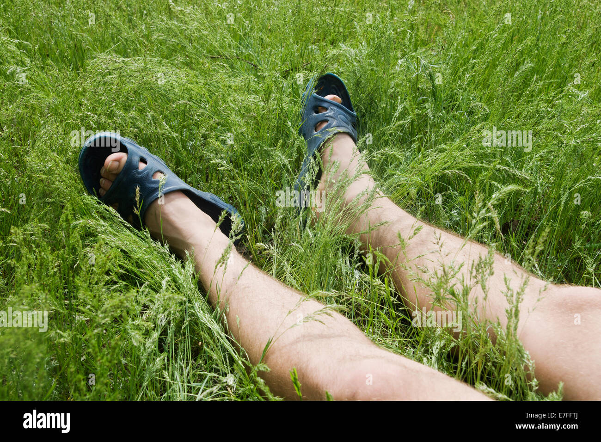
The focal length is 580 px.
farther one between the point at (544, 40) and the blue sandal seen at (142, 181)	point at (544, 40)
real distance the point at (544, 40) to the blue sandal seen at (142, 181) (mm)	738
the point at (19, 133) observed depth (mm)	853
